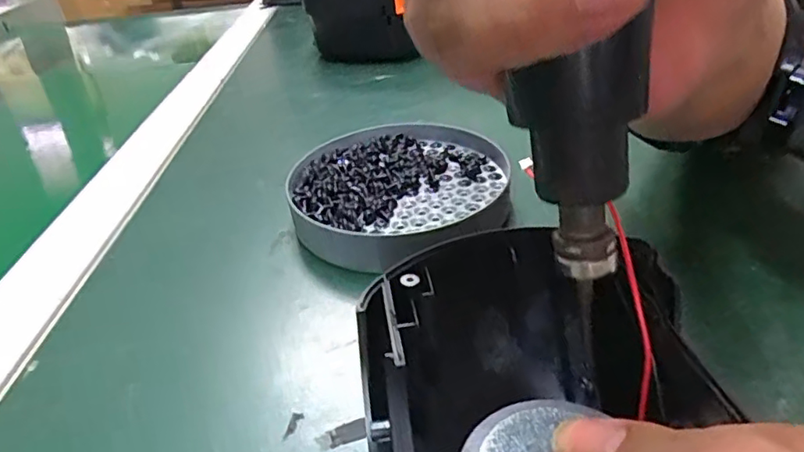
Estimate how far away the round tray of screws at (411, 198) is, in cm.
30.1
